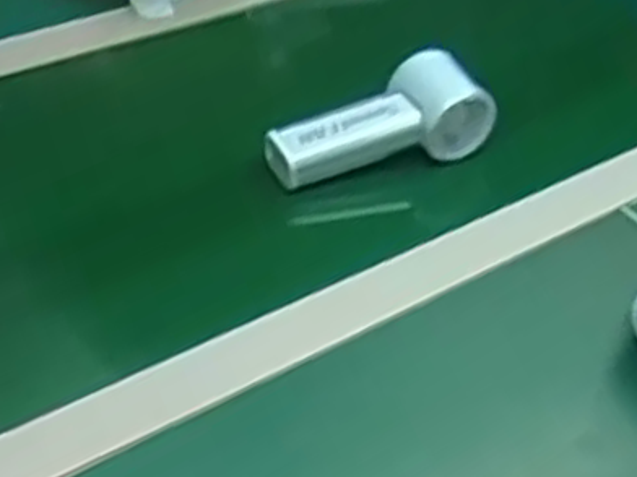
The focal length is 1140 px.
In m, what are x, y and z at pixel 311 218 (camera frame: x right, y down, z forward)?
(-0.005, -0.014, 0.765)

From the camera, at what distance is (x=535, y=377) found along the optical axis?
0.628 meters

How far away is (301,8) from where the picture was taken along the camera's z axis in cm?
112.0

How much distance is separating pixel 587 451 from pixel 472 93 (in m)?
0.262

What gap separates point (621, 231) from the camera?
71.6 centimetres

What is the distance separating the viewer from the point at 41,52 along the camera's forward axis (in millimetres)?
826

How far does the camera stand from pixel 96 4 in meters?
0.942

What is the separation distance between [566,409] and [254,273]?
0.251 metres

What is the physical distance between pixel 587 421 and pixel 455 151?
0.230m

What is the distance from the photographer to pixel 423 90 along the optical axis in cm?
77.5

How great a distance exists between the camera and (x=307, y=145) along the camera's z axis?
0.742m

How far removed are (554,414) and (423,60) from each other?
0.288 meters

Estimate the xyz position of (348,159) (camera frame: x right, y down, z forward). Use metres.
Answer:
(0.020, -0.052, 0.748)

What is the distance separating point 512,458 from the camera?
0.588 meters

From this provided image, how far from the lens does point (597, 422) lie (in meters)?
0.628

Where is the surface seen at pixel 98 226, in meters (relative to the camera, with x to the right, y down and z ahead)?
(-0.159, -0.009, 0.820)

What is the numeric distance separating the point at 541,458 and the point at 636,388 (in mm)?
91
